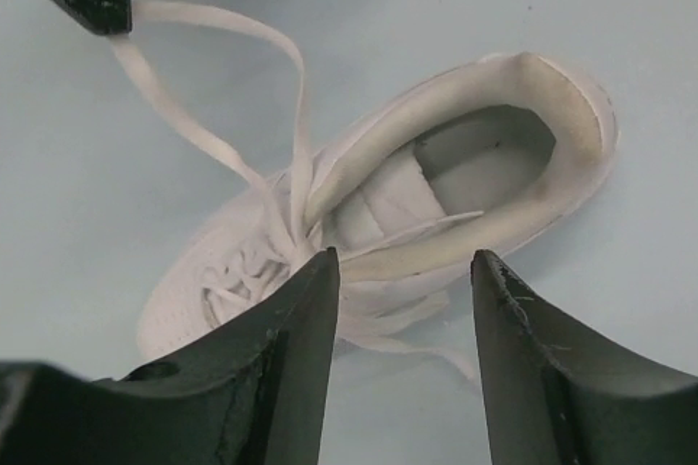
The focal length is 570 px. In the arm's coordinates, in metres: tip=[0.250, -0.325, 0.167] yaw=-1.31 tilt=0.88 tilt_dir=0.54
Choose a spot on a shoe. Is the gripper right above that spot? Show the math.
Shoe: at (495, 147)
Going straight down, the gripper lands at: (459, 242)
Offset right in the image ≈ 0.003 m
Offset up in the image ≈ 0.037 m
Image right, in the arm's axes = (cos(yaw), sin(yaw)) = (cos(-1.31), sin(-1.31)) = (0.258, -0.966)
Image up, in the arm's axes = (-sin(yaw), cos(yaw)) = (0.966, 0.258)
Move = offset right * image right + offset up * image up = 0.003 * (0.258, -0.966) + 0.037 * (0.966, 0.258) = (0.037, 0.007) m
New position = tip + move = (0.250, -0.325) + (0.037, 0.007) = (0.287, -0.318) m
Distance to move = sqrt(0.037^2 + 0.007^2) = 0.038 m
Lined up (within 0.02 m)? 0.038 >= 0.02, so no
